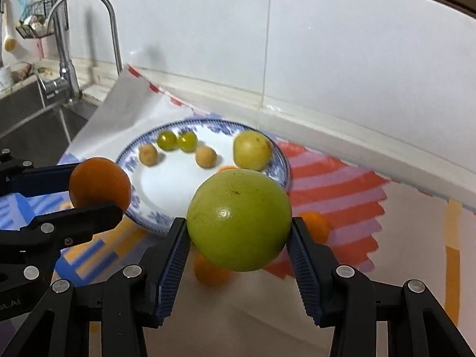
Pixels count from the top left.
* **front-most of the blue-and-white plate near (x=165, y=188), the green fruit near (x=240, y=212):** green fruit
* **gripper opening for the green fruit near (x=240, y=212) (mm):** 45
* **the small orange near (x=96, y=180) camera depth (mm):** 132
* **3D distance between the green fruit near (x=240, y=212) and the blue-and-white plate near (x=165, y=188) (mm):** 208
